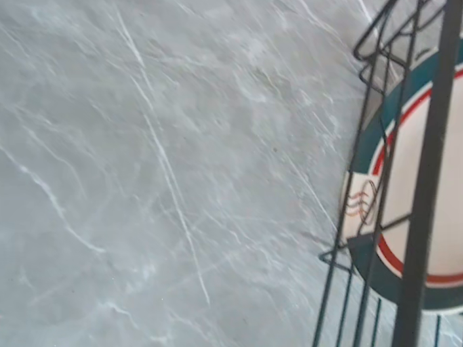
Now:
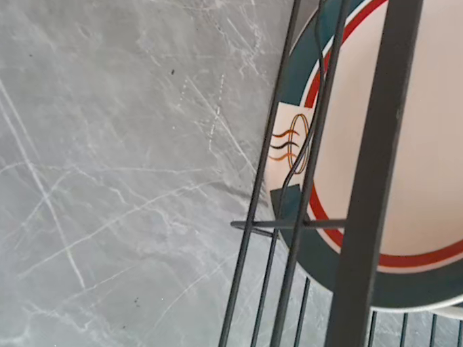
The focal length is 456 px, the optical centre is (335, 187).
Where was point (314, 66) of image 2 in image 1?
[379, 143]
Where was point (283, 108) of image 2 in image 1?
[355, 176]
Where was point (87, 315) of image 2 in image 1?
[210, 326]
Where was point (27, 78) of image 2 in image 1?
[181, 152]
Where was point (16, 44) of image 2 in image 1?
[176, 130]
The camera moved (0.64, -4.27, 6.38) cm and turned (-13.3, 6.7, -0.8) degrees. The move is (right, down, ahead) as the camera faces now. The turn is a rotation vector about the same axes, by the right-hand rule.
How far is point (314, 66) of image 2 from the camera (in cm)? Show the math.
Same point in image 1: (379, 143)
Lens distortion: small, but non-square pixels can throw off triangulation
Depth ≈ 26.6 cm
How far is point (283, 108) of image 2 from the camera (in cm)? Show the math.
Same point in image 1: (355, 176)
Lens distortion: small, but non-square pixels can throw off triangulation
Depth ≈ 27.0 cm
